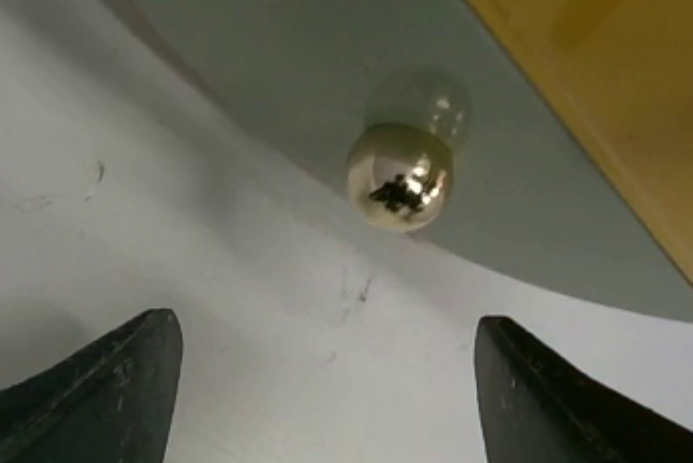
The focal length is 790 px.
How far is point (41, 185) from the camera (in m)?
0.168
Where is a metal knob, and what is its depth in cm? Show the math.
Location: (397, 167)
Edges: (399, 125), (399, 231)
Size in the image = 231 - 125 = 106 px
True size: about 2.2 cm
Distance = focal length * true size / size in the image = 790 * 2.2 / 106 = 16.4 cm
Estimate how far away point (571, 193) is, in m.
0.167
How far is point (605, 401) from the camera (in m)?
0.099
